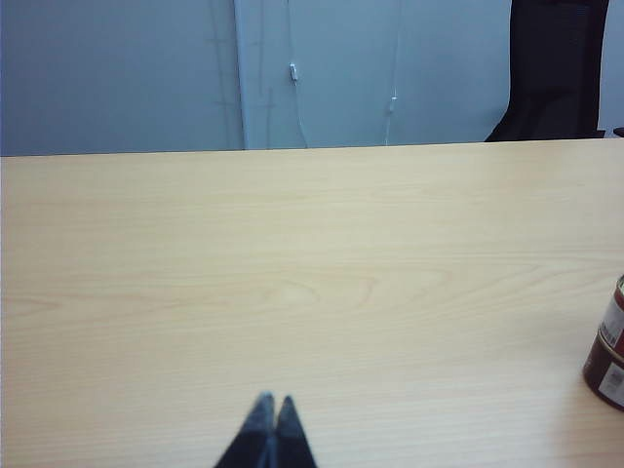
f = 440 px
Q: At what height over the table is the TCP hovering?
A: 15.9 cm
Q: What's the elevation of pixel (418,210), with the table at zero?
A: 0.0 cm
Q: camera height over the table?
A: 23.9 cm
